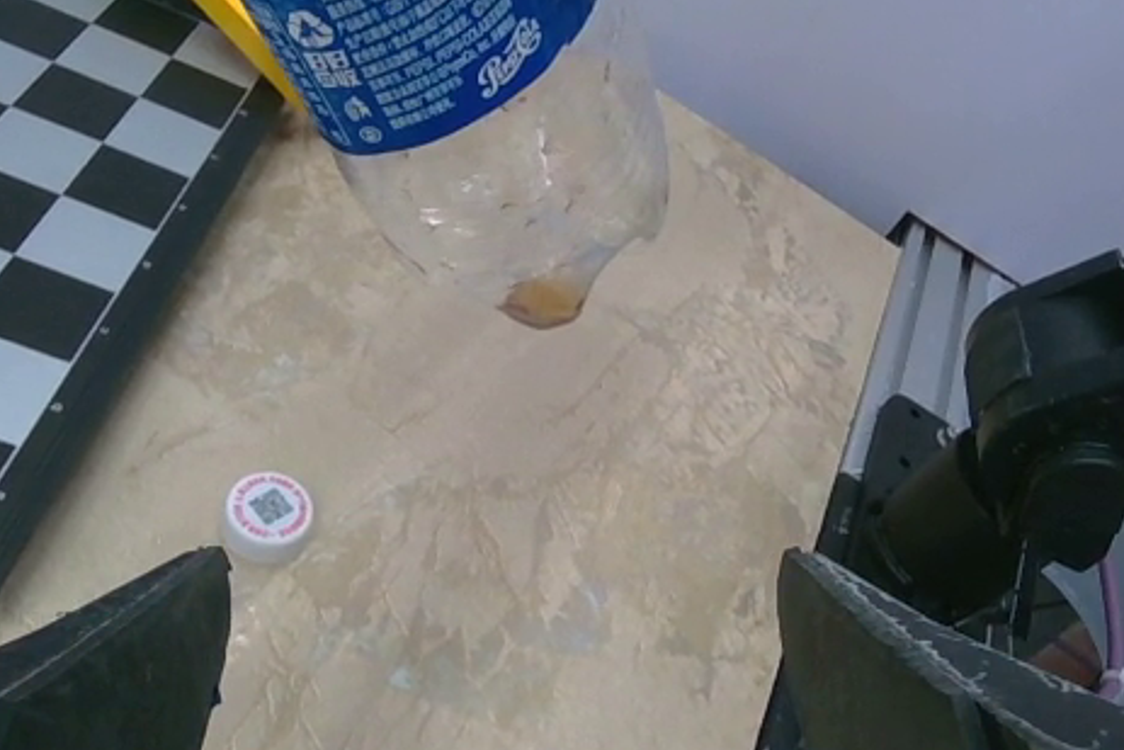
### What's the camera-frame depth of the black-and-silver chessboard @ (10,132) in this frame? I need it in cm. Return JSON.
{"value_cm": 35.6}

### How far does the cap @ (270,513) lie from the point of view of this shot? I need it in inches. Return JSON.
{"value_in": 12.4}

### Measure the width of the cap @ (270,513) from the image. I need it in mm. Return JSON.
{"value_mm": 29}

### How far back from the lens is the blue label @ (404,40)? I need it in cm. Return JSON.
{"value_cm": 14.2}

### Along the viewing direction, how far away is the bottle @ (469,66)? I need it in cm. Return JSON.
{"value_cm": 14.9}

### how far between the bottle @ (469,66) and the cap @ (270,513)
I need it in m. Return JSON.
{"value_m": 0.203}

